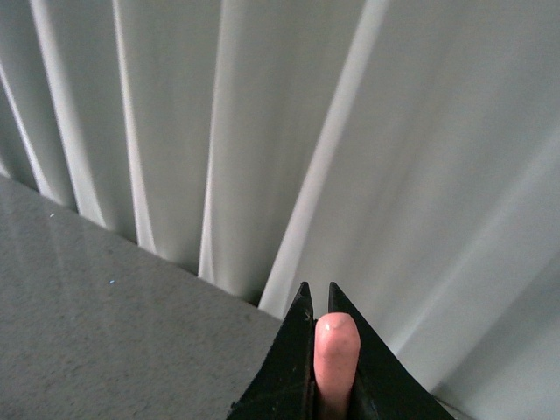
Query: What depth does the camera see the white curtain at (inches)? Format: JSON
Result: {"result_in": 14.7}
